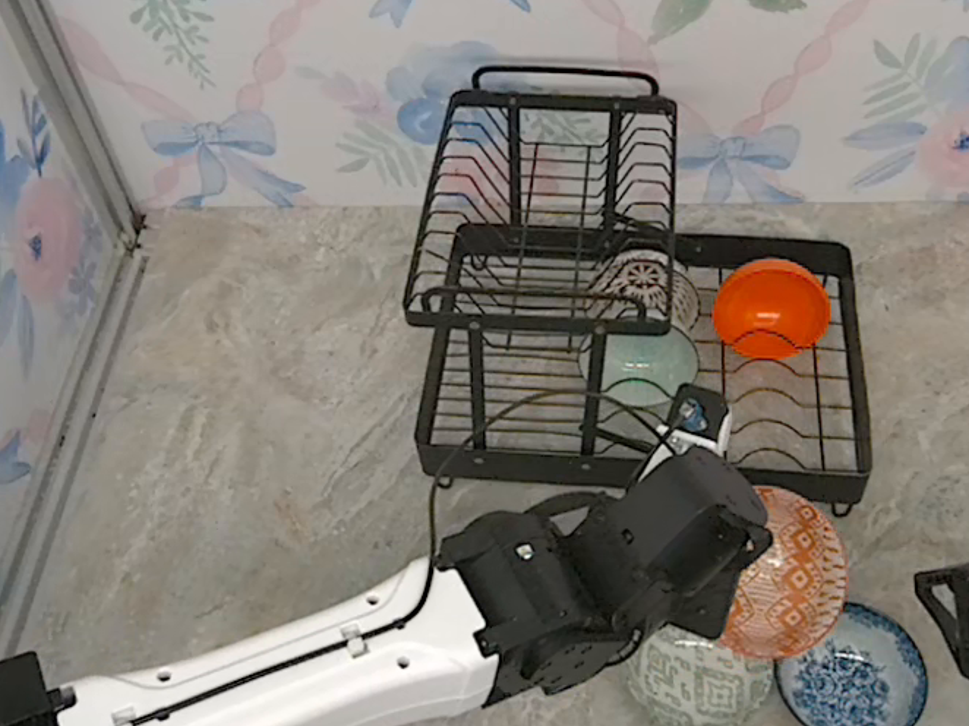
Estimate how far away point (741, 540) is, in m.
0.563
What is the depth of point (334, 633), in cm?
48.4
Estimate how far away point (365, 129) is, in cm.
117.7
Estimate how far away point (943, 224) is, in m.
1.230
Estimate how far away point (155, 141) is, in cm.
118.4
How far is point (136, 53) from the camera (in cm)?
109.3
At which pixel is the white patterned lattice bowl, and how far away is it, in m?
(633, 297), 0.805 m
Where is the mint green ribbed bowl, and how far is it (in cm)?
(643, 372), 106.4 cm
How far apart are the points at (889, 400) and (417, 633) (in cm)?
69.8
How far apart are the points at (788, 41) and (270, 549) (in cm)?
69.6
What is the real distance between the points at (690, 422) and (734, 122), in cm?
60.6
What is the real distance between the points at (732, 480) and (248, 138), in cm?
80.2
